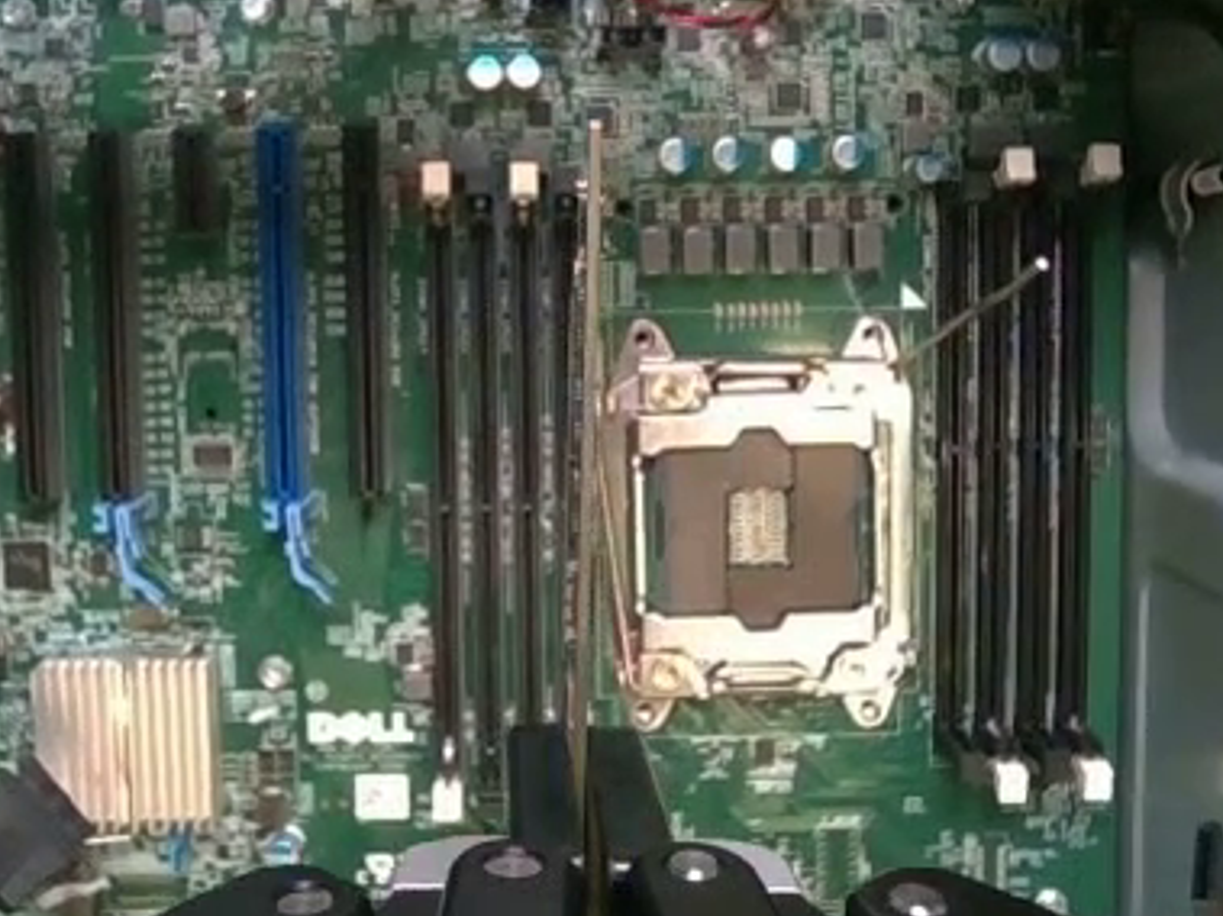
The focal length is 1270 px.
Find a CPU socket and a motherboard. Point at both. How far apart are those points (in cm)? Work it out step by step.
CPU socket: at (759, 475), depth ≈ 31.7 cm
Motherboard: at (372, 362), depth ≈ 31.1 cm
Gap in the image plane ≈ 10.0 cm
Depth gap = 31.7 − 31.1 = 0.6 cm
Distance = √(gap in the image plane² + depth gap²) = √(10.0² + 0.6²) = 10.0 cm
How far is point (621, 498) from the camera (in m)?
0.318
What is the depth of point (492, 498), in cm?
31.8
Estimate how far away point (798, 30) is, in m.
0.313
